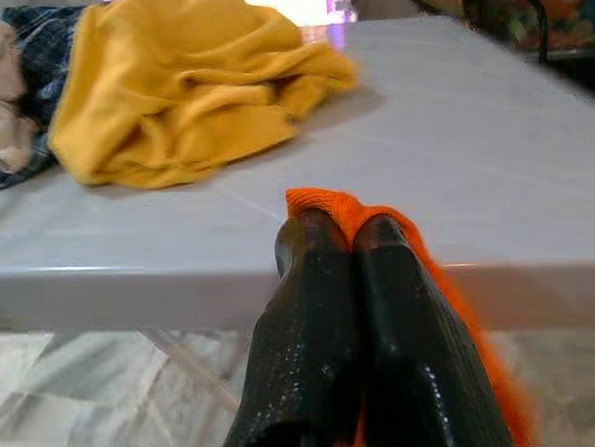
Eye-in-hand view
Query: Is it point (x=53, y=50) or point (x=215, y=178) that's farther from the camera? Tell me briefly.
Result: My answer is point (x=53, y=50).
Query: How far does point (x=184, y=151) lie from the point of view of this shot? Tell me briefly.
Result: Looks like 10.8 in.
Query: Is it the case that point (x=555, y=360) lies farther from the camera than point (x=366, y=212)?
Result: yes
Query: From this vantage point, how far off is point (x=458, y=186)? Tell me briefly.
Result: Its depth is about 8.9 in.
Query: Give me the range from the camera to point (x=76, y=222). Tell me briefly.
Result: Depth: 9.6 in.
